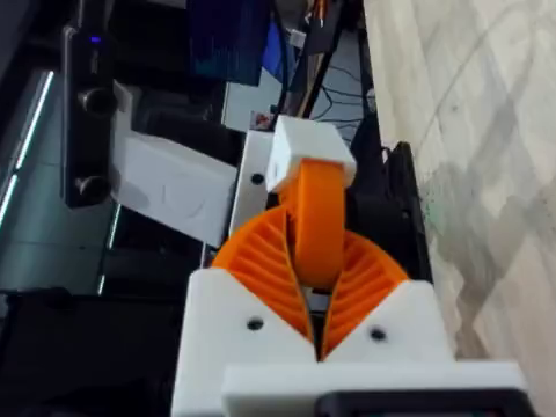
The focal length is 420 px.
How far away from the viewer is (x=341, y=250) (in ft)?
0.56

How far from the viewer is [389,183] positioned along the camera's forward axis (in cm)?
48.8

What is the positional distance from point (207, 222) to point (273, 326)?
0.512 feet

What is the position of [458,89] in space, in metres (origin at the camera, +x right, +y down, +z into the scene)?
(0.172, -0.114, 0.389)

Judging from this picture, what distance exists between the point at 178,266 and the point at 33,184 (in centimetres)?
113.2

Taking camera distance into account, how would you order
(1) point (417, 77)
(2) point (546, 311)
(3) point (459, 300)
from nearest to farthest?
(2) point (546, 311) < (3) point (459, 300) < (1) point (417, 77)

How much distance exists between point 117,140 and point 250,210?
4.17 inches

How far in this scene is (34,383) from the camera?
1081 mm

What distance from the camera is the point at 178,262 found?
3058mm

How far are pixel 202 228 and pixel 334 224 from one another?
13.7 centimetres

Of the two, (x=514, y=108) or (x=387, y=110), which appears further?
(x=387, y=110)

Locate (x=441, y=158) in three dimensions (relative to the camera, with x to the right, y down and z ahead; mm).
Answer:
(161, -50, 403)

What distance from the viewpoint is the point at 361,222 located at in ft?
1.24

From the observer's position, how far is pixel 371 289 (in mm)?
160

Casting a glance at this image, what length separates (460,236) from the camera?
0.35 metres

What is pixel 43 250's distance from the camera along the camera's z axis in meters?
3.02

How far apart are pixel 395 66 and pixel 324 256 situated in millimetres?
458

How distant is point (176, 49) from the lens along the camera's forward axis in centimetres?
349.3

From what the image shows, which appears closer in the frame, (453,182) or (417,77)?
(453,182)

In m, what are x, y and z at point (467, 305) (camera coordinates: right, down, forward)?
(0.154, 0.079, 0.333)

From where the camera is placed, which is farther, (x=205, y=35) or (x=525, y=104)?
(x=205, y=35)

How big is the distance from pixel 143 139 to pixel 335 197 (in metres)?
0.17

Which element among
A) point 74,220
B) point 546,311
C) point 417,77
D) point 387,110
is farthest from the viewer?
point 74,220
